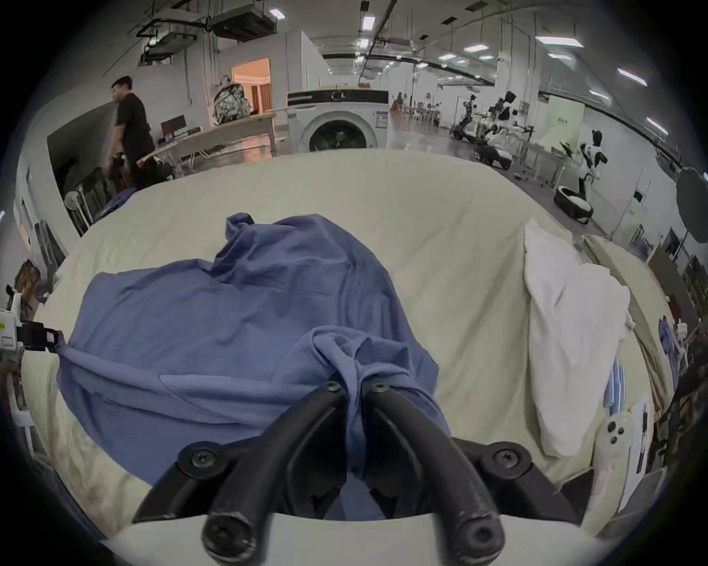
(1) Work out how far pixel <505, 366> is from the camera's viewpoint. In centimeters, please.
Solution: 17.0 cm
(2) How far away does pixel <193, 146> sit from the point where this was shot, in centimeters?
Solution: 82.3 cm
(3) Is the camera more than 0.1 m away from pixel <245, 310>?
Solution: yes
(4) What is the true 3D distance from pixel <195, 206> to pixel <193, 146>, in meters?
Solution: 0.930 m
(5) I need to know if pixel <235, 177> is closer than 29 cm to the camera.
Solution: no
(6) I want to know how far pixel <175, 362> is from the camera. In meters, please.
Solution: 0.142 m
